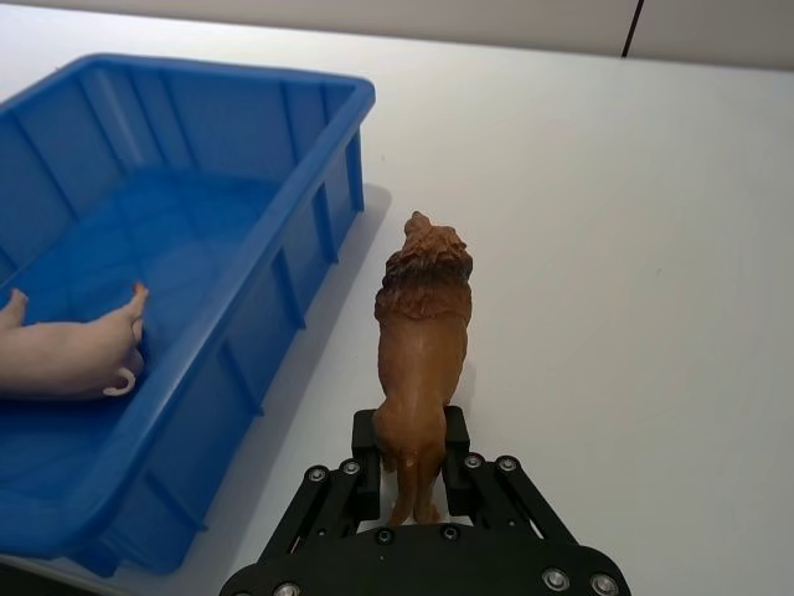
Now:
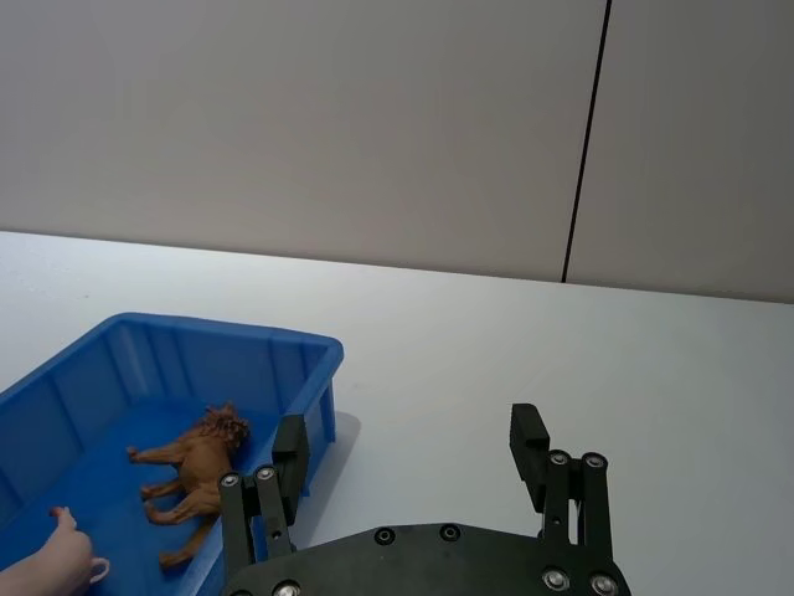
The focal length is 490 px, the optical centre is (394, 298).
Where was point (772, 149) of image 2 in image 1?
out of view
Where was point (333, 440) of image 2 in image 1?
[361, 208]
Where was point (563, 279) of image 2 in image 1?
[625, 54]
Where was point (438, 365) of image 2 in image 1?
[478, 140]
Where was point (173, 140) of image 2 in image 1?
out of view
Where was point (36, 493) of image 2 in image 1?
[29, 256]
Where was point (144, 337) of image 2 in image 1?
[128, 86]
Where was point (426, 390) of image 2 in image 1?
[465, 164]
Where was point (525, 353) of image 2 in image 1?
[580, 129]
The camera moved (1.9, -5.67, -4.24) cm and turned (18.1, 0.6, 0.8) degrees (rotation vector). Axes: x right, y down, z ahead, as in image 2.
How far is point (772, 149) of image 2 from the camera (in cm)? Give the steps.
In image 1: out of view, so can't triangulate
Estimated depth ≈ 43.2 cm
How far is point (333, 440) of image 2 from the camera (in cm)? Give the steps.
In image 1: (361, 208)
Lens distortion: small
With the camera's turn undone = (361, 208) rotated by (-18.1, -0.6, -0.8) degrees = (356, 365)
Parallax in y = 365 - 440 = -75 px
Pixels from centre = 365 - 298 = 67 px
Depth = (focal length · move down - pixels from centre · move ahead) / parallax = (490 · (-5.67) - 67 · (-4.24)) / (-75) = (-2778.3 - (-284.08)) / (-75) = -2494.22 / (-75) = 33.3 cm
